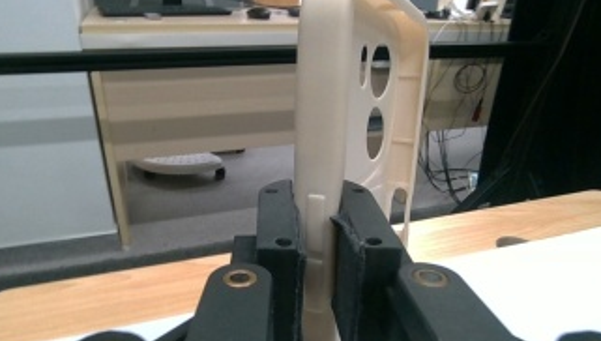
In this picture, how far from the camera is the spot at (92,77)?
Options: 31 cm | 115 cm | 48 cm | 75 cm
115 cm
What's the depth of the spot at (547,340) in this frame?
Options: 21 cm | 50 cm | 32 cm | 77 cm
32 cm
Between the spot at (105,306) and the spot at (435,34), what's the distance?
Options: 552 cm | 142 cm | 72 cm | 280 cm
142 cm
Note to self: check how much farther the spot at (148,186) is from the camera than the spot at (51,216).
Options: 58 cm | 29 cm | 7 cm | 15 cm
58 cm
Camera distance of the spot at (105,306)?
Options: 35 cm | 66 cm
35 cm
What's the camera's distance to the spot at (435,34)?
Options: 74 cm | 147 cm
147 cm
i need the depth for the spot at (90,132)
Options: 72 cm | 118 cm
118 cm
